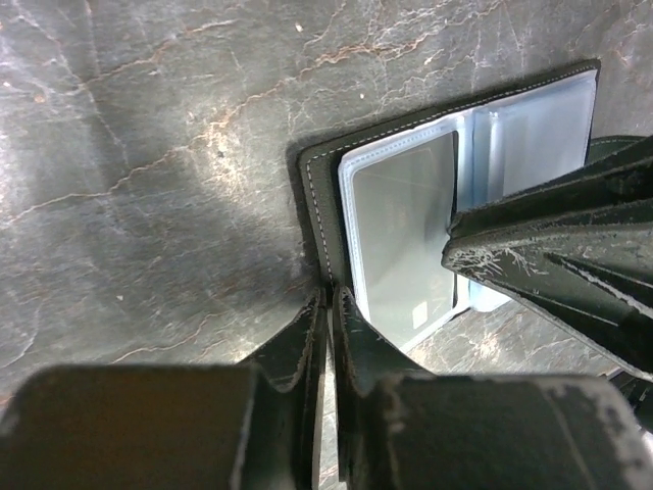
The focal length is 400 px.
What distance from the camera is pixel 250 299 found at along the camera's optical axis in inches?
5.39

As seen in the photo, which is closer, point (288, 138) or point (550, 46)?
point (288, 138)

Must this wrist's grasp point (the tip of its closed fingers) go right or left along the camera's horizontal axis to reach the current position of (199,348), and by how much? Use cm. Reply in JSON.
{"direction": "left", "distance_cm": 4.3}

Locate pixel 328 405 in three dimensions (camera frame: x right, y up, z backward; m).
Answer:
(-0.001, -0.045, -0.112)

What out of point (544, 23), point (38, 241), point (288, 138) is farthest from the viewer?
point (544, 23)

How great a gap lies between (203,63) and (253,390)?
3.77 inches

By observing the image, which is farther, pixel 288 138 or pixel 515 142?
pixel 515 142

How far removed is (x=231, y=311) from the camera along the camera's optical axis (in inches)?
5.30

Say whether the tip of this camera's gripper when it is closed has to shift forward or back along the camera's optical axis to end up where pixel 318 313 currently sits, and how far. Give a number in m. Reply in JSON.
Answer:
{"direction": "back", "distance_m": 0.033}

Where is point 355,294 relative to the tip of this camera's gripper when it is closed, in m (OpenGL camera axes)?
(0.011, 0.001, -0.006)

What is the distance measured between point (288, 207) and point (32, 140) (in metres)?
0.069

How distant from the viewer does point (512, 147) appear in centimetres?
16.3

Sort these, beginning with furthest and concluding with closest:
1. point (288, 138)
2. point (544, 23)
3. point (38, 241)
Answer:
point (544, 23) → point (288, 138) → point (38, 241)

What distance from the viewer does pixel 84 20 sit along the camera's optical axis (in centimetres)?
8.8

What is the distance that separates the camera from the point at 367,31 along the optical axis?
0.123 meters

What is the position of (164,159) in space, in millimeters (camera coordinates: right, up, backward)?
(-45, 23, -107)

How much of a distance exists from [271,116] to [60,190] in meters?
0.058

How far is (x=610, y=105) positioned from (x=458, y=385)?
0.772ft

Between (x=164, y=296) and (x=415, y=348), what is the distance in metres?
0.124

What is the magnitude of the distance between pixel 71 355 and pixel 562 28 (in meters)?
0.218

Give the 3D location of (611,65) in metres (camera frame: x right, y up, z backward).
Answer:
(0.137, 0.089, -0.194)

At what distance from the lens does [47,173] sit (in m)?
0.095

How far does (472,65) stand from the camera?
0.149 meters

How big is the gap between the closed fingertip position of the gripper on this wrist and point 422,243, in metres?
0.047

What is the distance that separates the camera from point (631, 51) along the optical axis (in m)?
0.198

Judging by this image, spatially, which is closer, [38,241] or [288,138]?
[38,241]

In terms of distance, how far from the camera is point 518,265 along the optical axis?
0.141m
